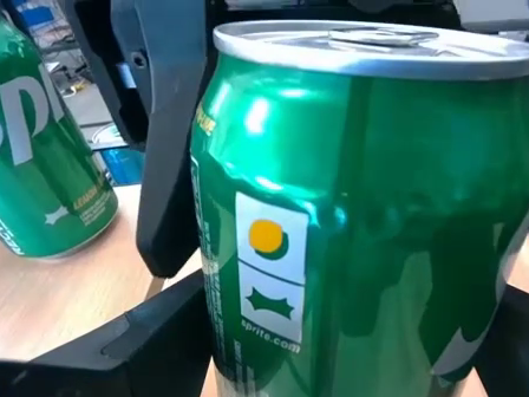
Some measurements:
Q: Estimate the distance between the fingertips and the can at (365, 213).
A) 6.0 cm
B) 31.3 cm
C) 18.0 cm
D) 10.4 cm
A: A) 6.0 cm
